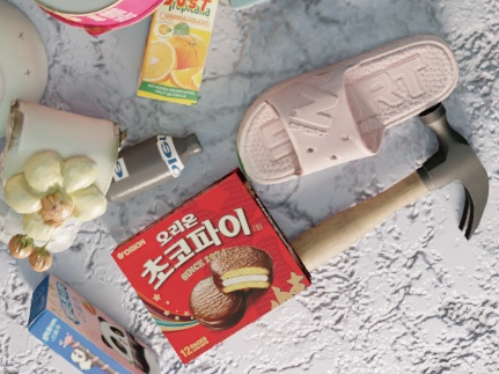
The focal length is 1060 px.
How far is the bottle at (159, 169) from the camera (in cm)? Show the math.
Opposite edges: (107, 190), (201, 150)
True size across the line of sight ≈ 10.1 cm
Size in pixels = √((201 − 107)² + (190 − 150)²) = 102 px
Distance = focal length × true size / size in pixels = 1060 × 10.1 / 102 = 105.0 cm
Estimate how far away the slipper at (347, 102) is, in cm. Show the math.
Opposite edges: (236, 148), (458, 71)
True size across the line of sight ≈ 23.1 cm
Size in pixels = √((458 − 236)² + (148 − 71)²) = 235 px
Distance = focal length × true size / size in pixels = 1060 × 23.1 / 235 = 104.2 cm
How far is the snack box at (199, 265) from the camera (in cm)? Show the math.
Opposite edges: (148, 311), (277, 225)
True size across the line of sight ≈ 15.5 cm
Size in pixels = √((277 − 148)² + (311 − 225)²) = 155 px
Distance = focal length × true size / size in pixels = 1060 × 15.5 / 155 = 106.0 cm
